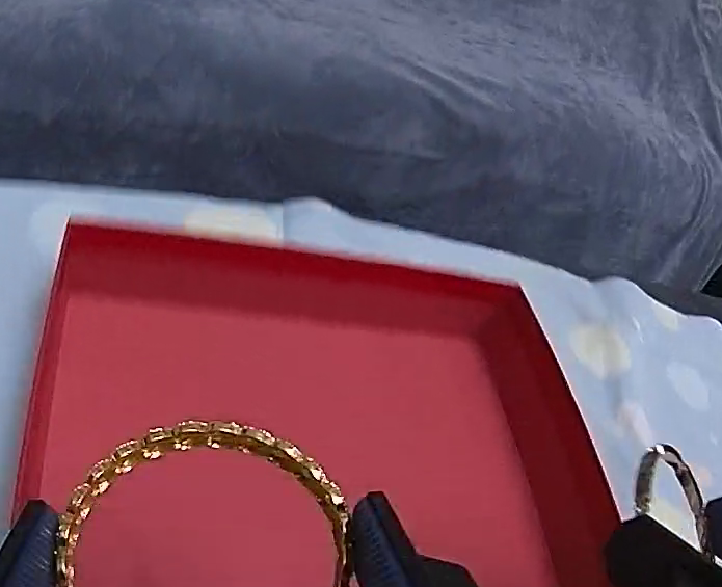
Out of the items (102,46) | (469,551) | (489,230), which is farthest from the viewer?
(489,230)

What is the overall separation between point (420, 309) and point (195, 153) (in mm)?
499

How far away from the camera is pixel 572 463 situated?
0.286m

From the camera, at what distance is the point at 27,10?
2.089 ft

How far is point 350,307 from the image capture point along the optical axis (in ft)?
1.108

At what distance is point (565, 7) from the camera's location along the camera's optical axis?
1138mm

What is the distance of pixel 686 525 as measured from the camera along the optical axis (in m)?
0.335

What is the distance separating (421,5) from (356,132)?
0.370m

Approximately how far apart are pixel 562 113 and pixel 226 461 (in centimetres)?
84.6

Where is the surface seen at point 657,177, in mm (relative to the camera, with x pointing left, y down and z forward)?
(-524, -203, 1019)

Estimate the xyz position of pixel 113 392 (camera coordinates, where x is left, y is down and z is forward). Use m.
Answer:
(0.107, 0.043, 0.261)

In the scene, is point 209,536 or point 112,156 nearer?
point 209,536

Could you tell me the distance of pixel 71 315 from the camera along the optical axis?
281mm

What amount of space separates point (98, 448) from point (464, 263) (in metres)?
0.281

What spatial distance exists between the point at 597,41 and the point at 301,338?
109.7 centimetres

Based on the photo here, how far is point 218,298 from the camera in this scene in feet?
1.025

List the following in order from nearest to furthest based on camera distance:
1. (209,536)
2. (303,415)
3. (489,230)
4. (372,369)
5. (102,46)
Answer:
(209,536)
(303,415)
(372,369)
(102,46)
(489,230)

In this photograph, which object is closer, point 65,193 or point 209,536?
point 209,536

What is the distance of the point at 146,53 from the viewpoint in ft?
2.258

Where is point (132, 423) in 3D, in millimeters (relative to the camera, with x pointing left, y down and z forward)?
(96, 55, 254)

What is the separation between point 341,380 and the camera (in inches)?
12.49

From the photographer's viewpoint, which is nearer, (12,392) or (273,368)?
(12,392)

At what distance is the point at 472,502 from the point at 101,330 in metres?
0.195
